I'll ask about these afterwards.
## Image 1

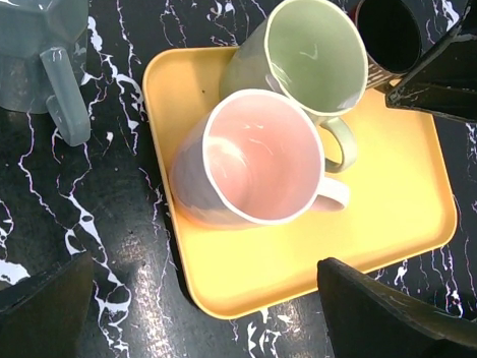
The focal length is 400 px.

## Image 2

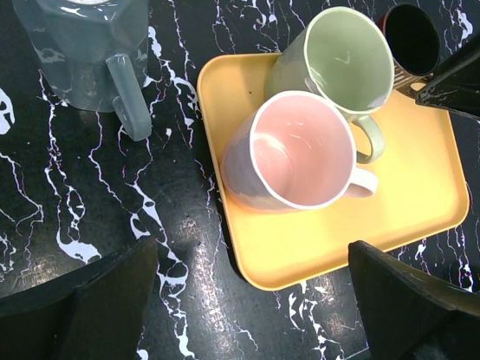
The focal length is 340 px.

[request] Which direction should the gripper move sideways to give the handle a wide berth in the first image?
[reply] right
